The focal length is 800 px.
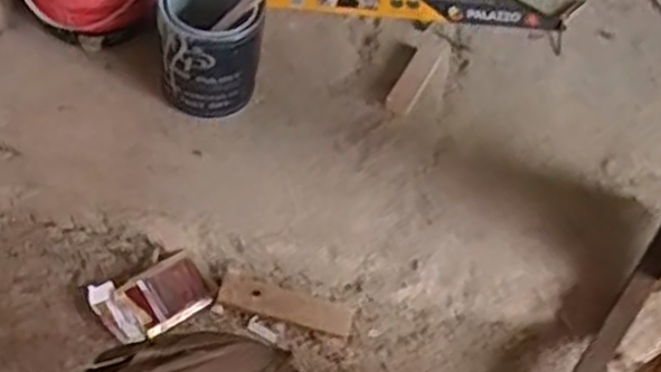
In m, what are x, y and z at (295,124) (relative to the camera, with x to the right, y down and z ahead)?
(-0.040, -0.069, 0.901)

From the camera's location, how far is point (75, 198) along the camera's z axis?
80.1 centimetres

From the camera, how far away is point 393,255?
2.724 feet

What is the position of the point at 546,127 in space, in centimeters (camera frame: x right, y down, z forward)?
(24.0, -6.4, 94.6)

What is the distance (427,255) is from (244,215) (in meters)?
0.19

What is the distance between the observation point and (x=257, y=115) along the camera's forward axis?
896 millimetres

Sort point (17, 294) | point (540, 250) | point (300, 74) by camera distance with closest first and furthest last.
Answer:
point (17, 294) → point (540, 250) → point (300, 74)

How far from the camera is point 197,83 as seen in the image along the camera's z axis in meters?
0.83

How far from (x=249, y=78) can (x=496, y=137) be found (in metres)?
0.28

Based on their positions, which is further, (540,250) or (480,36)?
(480,36)

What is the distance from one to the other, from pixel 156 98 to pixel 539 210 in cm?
43.6

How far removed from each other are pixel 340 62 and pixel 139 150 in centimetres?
27.2

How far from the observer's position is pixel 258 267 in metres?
0.82

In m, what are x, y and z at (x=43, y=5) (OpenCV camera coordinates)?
(-0.312, -0.198, 0.844)

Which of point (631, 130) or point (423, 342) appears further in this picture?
point (631, 130)

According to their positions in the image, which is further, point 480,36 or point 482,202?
point 480,36

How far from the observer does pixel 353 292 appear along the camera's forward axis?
2.705 feet

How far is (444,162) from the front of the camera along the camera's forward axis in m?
0.89

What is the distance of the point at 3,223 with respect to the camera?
800mm

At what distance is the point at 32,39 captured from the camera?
0.90 metres

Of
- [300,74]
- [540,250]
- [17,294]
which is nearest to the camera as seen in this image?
[17,294]

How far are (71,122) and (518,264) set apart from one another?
0.49 metres

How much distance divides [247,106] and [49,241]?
264 mm
